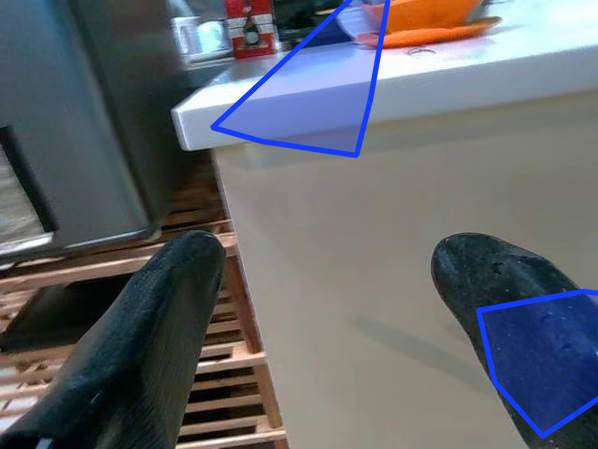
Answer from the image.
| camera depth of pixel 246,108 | 32.8 centimeters |
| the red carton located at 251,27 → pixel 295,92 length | 56.9 centimeters |
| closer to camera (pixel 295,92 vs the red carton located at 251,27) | pixel 295,92 |
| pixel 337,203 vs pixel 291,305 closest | pixel 337,203 |
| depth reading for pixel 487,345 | 8.2 centimeters |
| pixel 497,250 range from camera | 8.0 centimeters |
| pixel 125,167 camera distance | 41.1 centimeters |
